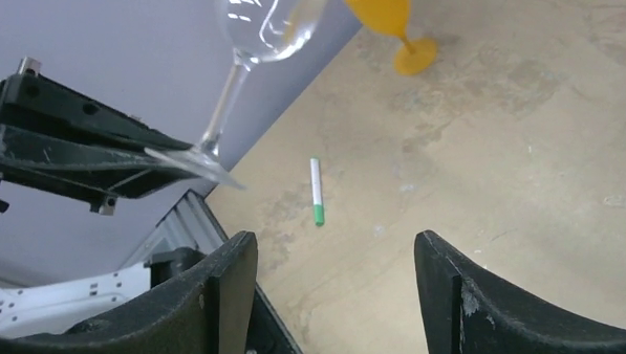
Prompt: Checking: how far is the spot at (x=24, y=182) from my camera right now? In mm, please.
Response: 306

Prompt: Checking: how far is the spot at (x=368, y=130) from my camera right now? In mm, please.
Response: 699

Prompt: Checking: how far is the spot at (x=237, y=142) from my camera right now? In mm, please.
Response: 862

